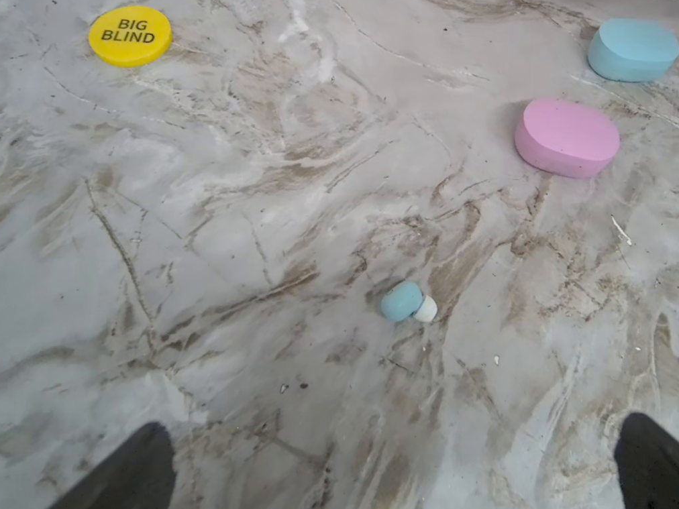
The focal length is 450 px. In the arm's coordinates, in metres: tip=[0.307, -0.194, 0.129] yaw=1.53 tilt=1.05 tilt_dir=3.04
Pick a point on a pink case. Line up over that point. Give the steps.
Pink case: at (568, 137)
Spot straight below the gripper: (358, 484)
Offset right in the picture ≈ 0.118 m
Offset up in the picture ≈ 0.163 m
Picture right, in the arm's axes = (cos(yaw), sin(yaw)) = (cos(1.53), sin(1.53)) = (0.041, 0.999)
Picture up, in the arm's axes = (-sin(yaw), cos(yaw)) = (-0.999, 0.041)
Move = offset right · picture right + offset up · picture up = 0.118 · (0.041, 0.999) + 0.163 · (-0.999, 0.041) = (-0.158, 0.125) m
New position = tip + move = (0.307, -0.194) + (-0.158, 0.125) = (0.149, -0.069) m
Length of the move = √((-0.158)² + 0.125²) = 0.201 m
Lined up before the move (within 0.02 m)? 0.201 ≥ 0.02, so no
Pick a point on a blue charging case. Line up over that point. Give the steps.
Blue charging case: at (635, 47)
Spot straight below the gripper: (358, 484)
Offset right in the picture ≈ 0.185 m
Offset up in the picture ≈ 0.243 m
Picture right, in the arm's axes = (cos(yaw), sin(yaw)) = (cos(1.53), sin(1.53)) = (0.041, 0.999)
Picture up, in the arm's axes = (-sin(yaw), cos(yaw)) = (-0.999, 0.041)
Move = offset right · picture right + offset up · picture up = 0.185 · (0.041, 0.999) + 0.243 · (-0.999, 0.041) = (-0.235, 0.195) m
New position = tip + move = (0.307, -0.194) + (-0.235, 0.195) = (0.072, 0.001) m
Length of the move = √((-0.235)² + 0.195²) = 0.305 m
Lined up before the move (within 0.02 m)? 0.305 ≥ 0.02, so no
